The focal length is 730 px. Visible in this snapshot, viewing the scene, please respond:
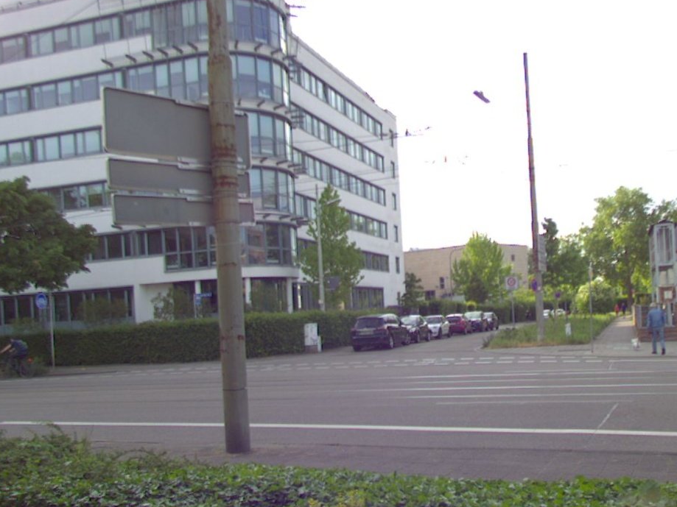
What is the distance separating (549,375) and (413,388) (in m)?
3.76

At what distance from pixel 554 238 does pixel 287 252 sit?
1529 cm

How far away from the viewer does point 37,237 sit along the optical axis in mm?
37838

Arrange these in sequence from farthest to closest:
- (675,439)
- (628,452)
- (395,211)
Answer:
(395,211)
(675,439)
(628,452)

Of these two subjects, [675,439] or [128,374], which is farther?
[128,374]

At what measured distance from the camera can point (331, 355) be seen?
34862 mm

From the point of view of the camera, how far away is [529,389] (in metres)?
15.2

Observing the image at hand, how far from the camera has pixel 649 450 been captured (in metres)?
8.50

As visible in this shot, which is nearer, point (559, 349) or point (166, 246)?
point (559, 349)

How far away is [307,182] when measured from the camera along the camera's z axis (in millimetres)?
54109

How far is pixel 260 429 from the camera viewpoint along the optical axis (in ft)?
39.3

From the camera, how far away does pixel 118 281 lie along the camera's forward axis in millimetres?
43944

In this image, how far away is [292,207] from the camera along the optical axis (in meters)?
45.2

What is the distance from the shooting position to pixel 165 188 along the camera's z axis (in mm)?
9239

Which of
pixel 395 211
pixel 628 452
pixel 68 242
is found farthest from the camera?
pixel 395 211

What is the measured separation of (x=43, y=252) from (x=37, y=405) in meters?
15.1

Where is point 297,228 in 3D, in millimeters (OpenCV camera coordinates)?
(-2475, -1483, 46182)

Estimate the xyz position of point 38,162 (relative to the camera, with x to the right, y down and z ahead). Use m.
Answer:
(-18.23, -5.30, 46.81)

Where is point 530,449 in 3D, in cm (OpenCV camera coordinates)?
(245, 243, 910)

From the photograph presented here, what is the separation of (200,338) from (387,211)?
1623 inches

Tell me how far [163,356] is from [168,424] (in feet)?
66.0

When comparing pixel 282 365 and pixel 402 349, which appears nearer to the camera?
pixel 282 365

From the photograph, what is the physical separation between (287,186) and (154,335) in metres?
14.3
